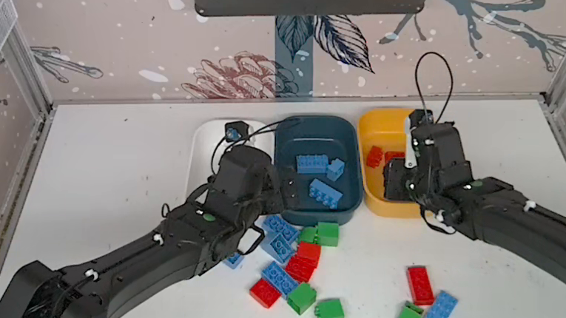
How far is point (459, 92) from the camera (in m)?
1.275
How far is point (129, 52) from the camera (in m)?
1.174
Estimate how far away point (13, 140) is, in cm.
118.5
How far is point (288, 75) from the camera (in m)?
1.232
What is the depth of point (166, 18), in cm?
111.4
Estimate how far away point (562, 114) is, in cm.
126.3
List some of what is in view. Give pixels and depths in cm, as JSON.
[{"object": "blue lego in teal bin", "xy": [308, 162], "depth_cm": 109.8}, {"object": "blue lego", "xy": [276, 272], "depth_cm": 94.5}, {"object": "red lego", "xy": [262, 291], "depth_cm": 92.1}, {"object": "red lego long", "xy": [422, 293], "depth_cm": 91.4}, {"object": "green lego", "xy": [303, 296], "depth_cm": 90.6}, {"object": "green lego", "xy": [409, 315], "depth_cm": 88.2}]
